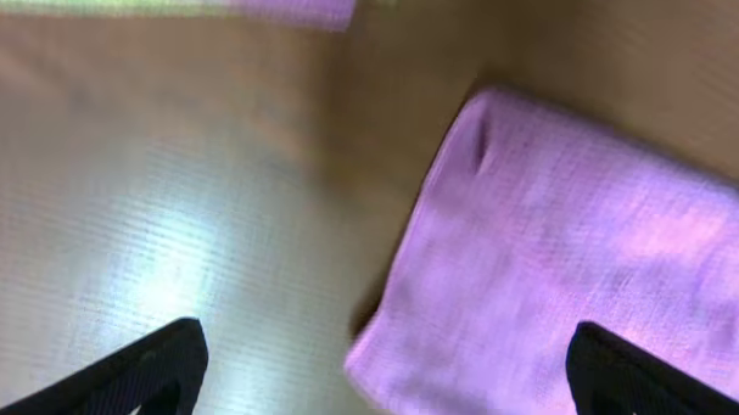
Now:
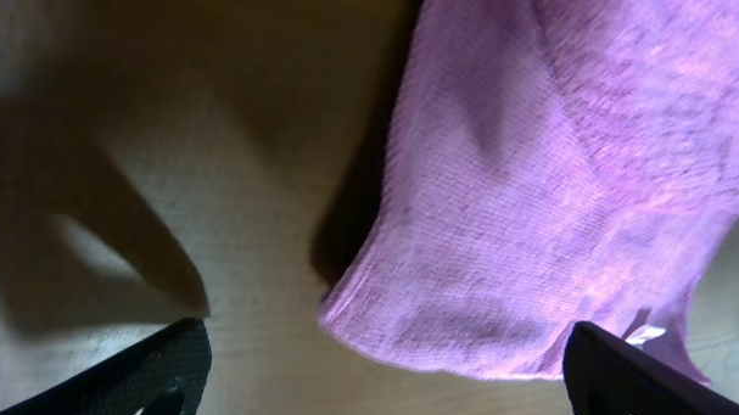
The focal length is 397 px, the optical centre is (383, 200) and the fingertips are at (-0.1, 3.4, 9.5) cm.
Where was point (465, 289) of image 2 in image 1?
[450, 373]
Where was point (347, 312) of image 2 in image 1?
[360, 360]
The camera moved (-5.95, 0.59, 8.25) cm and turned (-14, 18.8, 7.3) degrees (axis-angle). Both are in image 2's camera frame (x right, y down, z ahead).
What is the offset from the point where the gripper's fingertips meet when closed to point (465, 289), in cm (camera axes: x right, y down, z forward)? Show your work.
Same point in image 1: (450, 373)
Lens distortion: small
Without the rotation = (450, 373) rotated by (14, -18.8, -7.3) degrees = (332, 264)
Parallax in x = 332 - 465 = -133 px
Pixels from centre = 332 - 383 = -51 px
Depth = (focal length * move right - pixels from centre * move ahead) / parallax = (397 * (-5.95) - (-51) * 8.25) / (-133) = (-2362.15 - (-420.75)) / (-133) = -1941.4 / (-133) = 14.6 cm
Right of the camera = (x - centre x) * depth / focal length = (465 - 383) * 14.6 / 397 = 3.0 cm
Down from the camera = (y - centre y) * depth / focal length = (289 - 200) * 14.6 / 397 = 3.3 cm
From the fingertips = (right, down, depth) - fingertips = (3.0, 3.3, 14.6) - (-0.1, 3.4, 9.5) = (3.1, -0.1, 5.1) cm
If I closed now, would that point be between the fingertips? no
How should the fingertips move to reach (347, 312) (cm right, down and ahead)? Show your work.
Same point in image 1: (360, 360)
Lens distortion: small
Without the rotation = (360, 360) rotated by (14, -18.8, -7.3) degrees = (243, 272)
Parallax in x = 243 - 347 = -104 px
Pixels from centre = 243 - 383 = -140 px
Depth = (focal length * move right - pixels from centre * move ahead) / parallax = (397 * (-5.95) - (-140) * 8.25) / (-104) = (-2362.15 - (-1155)) / (-104) = -1207.15 / (-104) = 11.6 cm
Right of the camera = (x - centre x) * depth / focal length = (347 - 383) * 11.6 / 397 = -1.1 cm
Down from the camera = (y - centre y) * depth / focal length = (312 - 200) * 11.6 / 397 = 3.3 cm
From the fingertips = (right, down, depth) - fingertips = (-1.1, 3.3, 11.6) - (-0.1, 3.4, 9.5) = (-1.0, -0.1, 2.1) cm
If I closed now, would that point be between the fingertips? no
